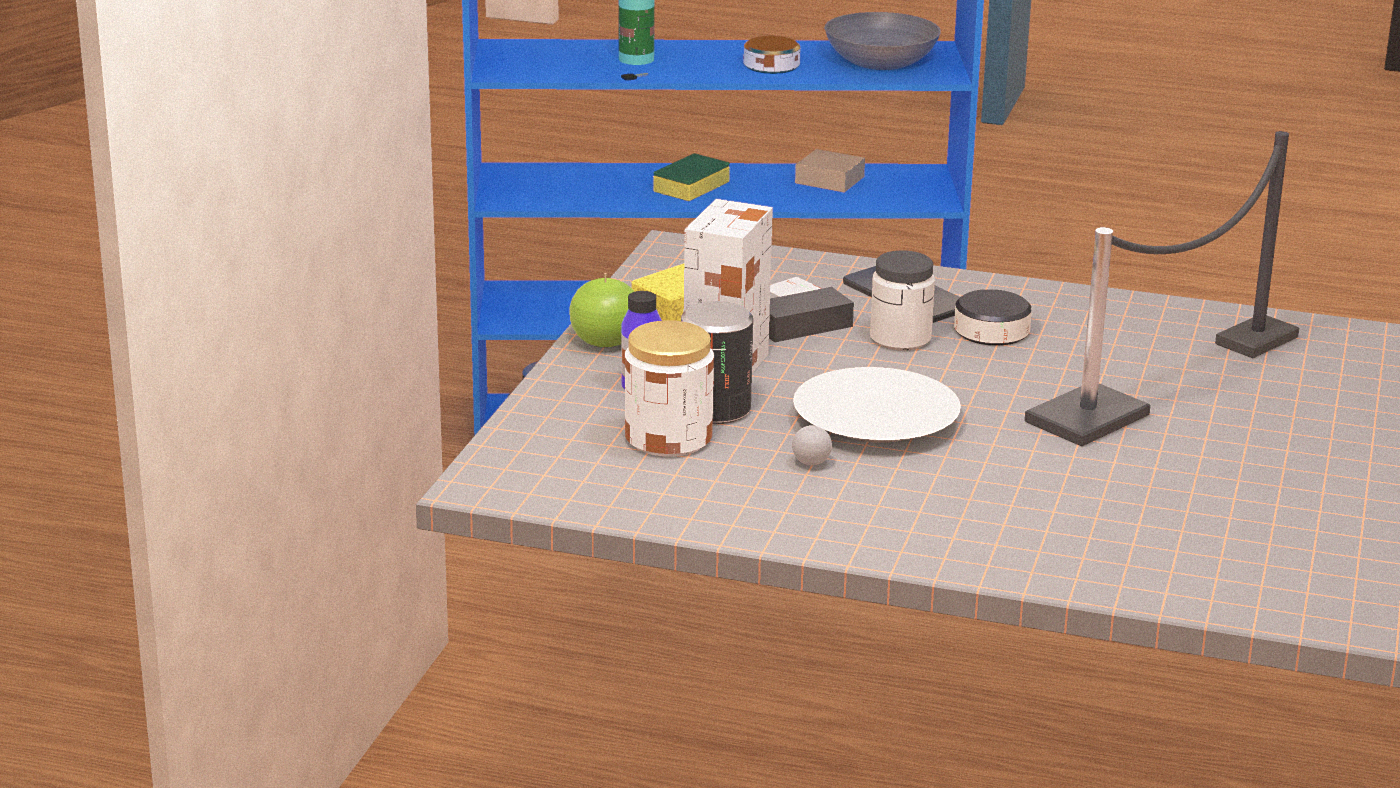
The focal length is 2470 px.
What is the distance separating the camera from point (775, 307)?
2.756 m

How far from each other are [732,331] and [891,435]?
195 mm

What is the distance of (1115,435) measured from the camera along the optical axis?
2.547 meters

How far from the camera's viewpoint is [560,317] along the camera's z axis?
12.728 feet

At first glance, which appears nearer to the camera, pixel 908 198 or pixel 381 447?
pixel 381 447

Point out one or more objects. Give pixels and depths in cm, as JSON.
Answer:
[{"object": "can", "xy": [992, 317], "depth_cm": 272.9}, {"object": "ball", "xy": [812, 445], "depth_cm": 245.2}]

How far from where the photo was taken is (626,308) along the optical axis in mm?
2688

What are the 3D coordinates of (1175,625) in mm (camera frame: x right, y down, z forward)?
(425, 207, 2210)

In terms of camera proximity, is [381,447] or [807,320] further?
[381,447]

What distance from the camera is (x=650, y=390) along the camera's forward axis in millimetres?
2455

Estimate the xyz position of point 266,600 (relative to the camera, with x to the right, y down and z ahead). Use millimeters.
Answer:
(-491, 234, 2800)

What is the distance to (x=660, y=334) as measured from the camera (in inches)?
97.56

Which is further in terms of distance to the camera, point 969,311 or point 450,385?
point 450,385

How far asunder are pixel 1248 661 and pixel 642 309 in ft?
2.441

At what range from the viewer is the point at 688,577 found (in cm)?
357.6

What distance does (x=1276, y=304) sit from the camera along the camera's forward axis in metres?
4.502

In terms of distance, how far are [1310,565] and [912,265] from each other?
1.964ft

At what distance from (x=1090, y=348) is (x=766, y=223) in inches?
14.47
